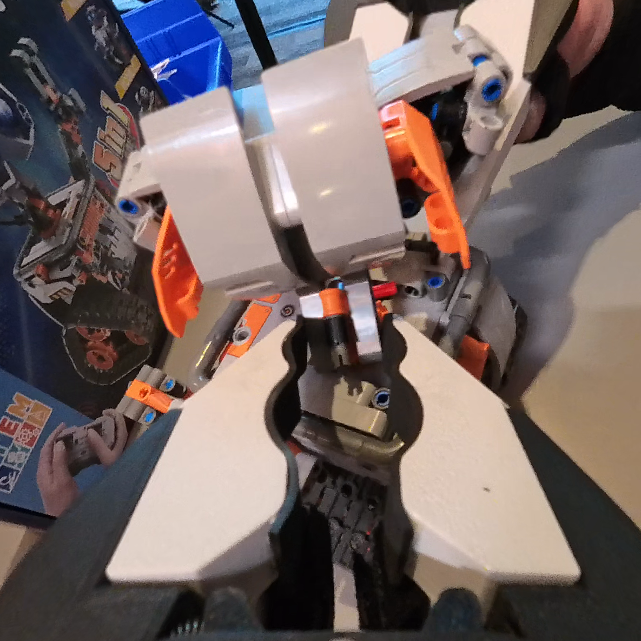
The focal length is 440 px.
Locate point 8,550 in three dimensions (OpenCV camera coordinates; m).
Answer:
(-0.205, 0.155, 0.288)

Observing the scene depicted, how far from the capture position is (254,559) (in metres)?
0.065

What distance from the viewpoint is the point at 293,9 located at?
2854mm

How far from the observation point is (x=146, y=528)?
6.8 centimetres

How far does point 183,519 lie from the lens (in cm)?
6.9

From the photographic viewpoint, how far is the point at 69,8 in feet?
0.978

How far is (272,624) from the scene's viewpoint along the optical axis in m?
0.190

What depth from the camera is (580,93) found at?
26.5 centimetres

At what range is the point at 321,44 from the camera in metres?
2.456

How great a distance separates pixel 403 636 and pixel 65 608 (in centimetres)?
4.5

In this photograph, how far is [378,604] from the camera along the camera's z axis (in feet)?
0.600

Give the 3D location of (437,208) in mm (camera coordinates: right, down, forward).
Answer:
(34, -30, 125)

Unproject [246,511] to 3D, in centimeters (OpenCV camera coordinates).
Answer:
(-1.2, 3.2, 6.9)
